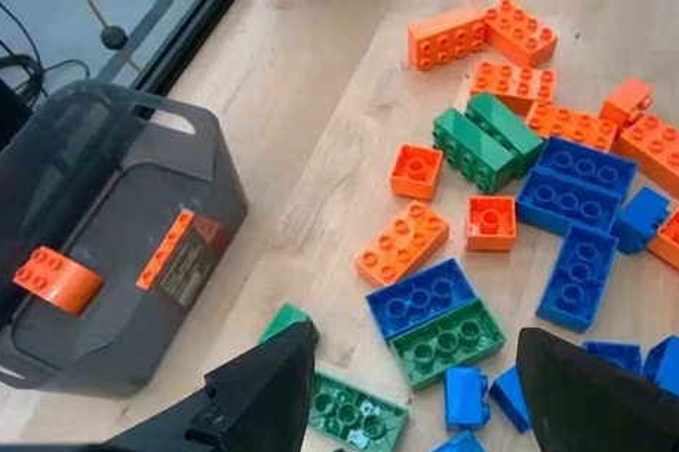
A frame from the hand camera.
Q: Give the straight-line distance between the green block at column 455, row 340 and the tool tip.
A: Around 19.4 centimeters, I'd say.
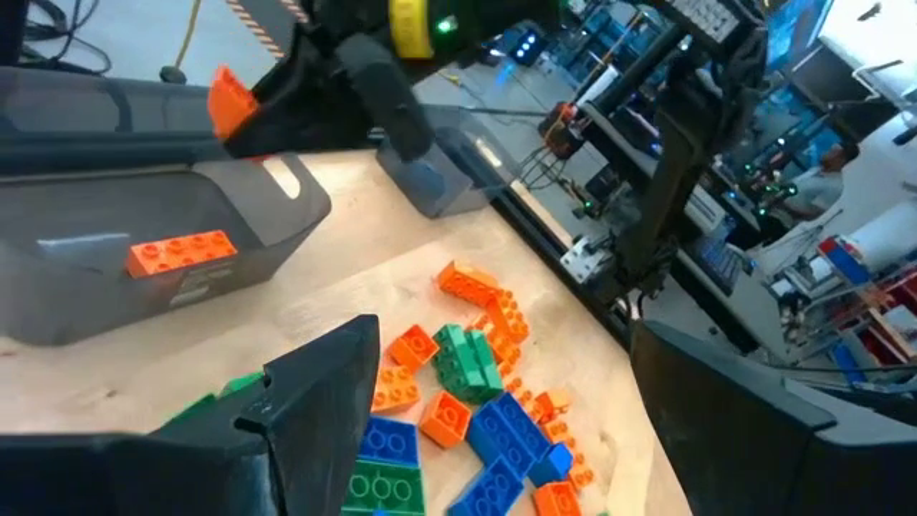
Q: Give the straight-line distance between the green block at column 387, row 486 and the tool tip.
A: Around 24.6 centimeters, I'd say.
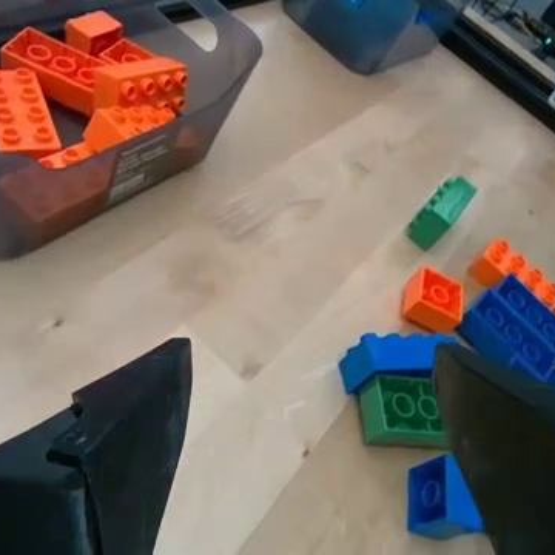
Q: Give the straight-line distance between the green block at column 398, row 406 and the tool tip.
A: Around 18.1 centimeters, I'd say.
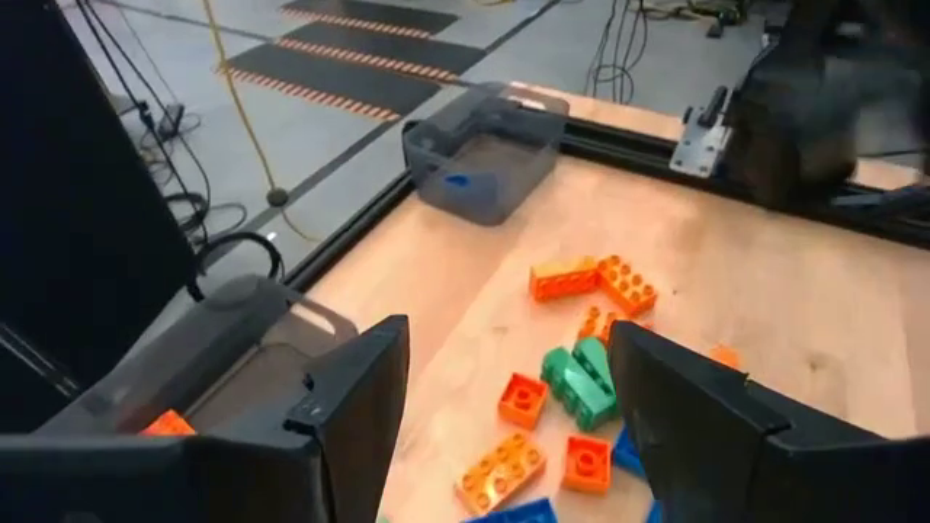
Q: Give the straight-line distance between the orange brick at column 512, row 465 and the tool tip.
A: Around 26.7 centimeters, I'd say.
